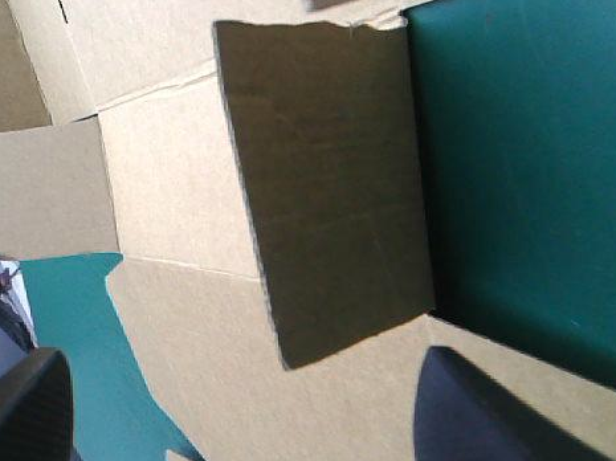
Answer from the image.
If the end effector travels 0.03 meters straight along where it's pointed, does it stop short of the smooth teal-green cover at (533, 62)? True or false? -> true
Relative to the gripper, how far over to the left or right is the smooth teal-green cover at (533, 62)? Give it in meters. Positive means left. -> -0.080
